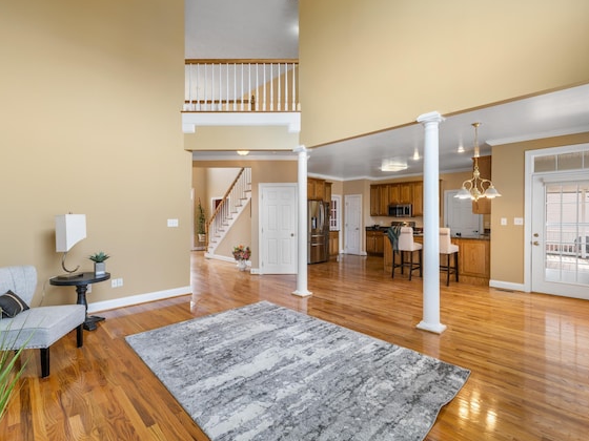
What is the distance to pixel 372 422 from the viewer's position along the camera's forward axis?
1971mm

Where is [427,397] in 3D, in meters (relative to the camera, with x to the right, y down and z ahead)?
(0.99, 1.33, 2.25)

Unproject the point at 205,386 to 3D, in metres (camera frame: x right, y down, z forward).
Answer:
(-0.71, 1.34, 2.34)

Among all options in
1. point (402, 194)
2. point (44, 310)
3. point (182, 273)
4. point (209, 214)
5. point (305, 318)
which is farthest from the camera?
point (209, 214)

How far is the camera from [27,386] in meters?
2.32

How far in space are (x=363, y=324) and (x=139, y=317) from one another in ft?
9.70

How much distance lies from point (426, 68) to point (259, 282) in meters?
4.53

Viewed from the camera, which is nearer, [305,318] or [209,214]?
[305,318]

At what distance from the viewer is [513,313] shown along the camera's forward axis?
417cm

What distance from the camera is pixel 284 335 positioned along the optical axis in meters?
3.36

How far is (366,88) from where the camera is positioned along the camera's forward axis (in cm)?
401

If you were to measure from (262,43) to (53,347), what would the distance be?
6293 mm

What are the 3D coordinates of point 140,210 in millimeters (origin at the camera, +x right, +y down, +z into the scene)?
(-2393, -154, 4497)

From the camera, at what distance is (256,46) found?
6317mm

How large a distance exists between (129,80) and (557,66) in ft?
16.8

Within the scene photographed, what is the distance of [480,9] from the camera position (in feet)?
9.96

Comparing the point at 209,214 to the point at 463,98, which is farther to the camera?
the point at 209,214

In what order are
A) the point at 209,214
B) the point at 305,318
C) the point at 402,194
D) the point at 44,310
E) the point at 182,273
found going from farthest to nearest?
the point at 209,214 > the point at 402,194 > the point at 182,273 > the point at 305,318 > the point at 44,310

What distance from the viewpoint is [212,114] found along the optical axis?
496 cm

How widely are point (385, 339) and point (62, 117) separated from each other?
4877 mm

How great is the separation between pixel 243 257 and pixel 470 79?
569 centimetres

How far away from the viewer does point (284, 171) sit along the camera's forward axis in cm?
690

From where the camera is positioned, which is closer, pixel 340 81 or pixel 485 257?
pixel 340 81
